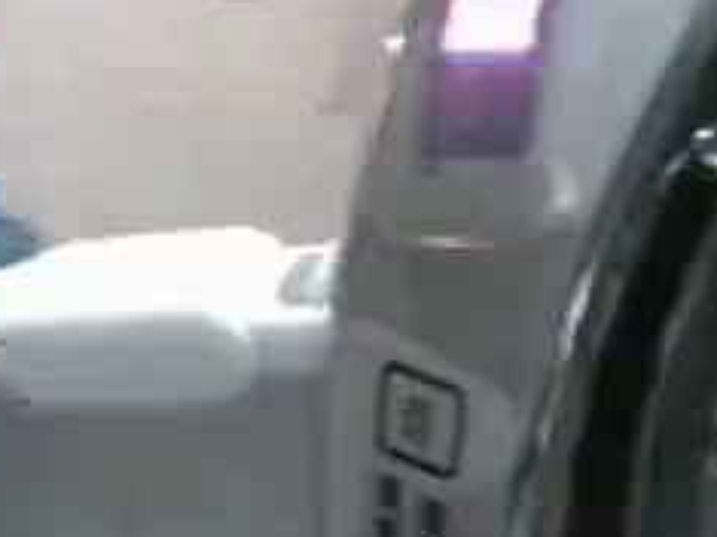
Operator: Guess how far the surface at (68, 178) is from the lens. (Unit: m)
Robot: Roughly 3.25 m from the viewpoint.
Operator: I'd like the distance from the camera to the surface at (294, 96). (Unit: m)
Robot: It's roughly 3.37 m from the lens.
Operator: From where this photo was taken, how far away is the surface at (65, 19)? (Unit: m)
Robot: I'd say 3.19 m.
Operator: what depth is the surface at (236, 419) at
(Unit: m)
Robot: Maybe 2.31 m.
Operator: How far is the surface at (309, 86) from where the picture was taken? (Unit: m)
Robot: Around 3.38 m.
Operator: Tell me how far into the scene the surface at (373, 59) sits, measured from the camera. (Unit: m)
Robot: That's 1.53 m.
Operator: For this image, determine the depth of the surface at (202, 443). (Unit: m)
Robot: I'd say 2.11 m.
